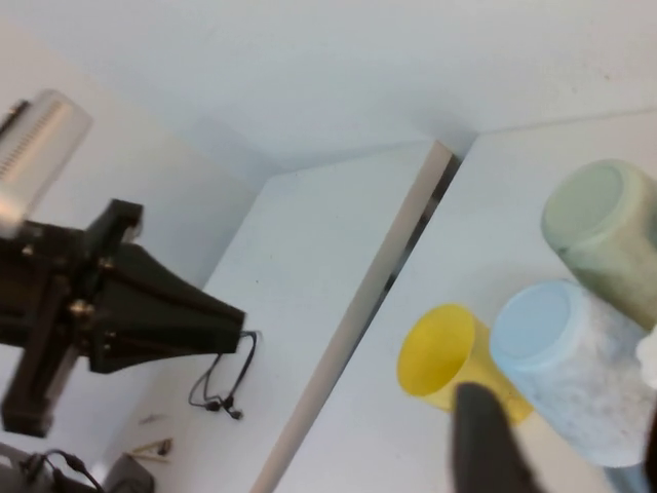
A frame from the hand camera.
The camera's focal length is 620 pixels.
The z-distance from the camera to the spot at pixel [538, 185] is 619 mm.
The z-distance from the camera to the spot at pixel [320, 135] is 963 mm.
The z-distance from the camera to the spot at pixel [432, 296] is 661 mm.
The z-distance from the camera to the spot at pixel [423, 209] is 830 mm.
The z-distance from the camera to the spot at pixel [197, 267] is 1270 mm.
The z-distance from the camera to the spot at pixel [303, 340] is 835 mm.
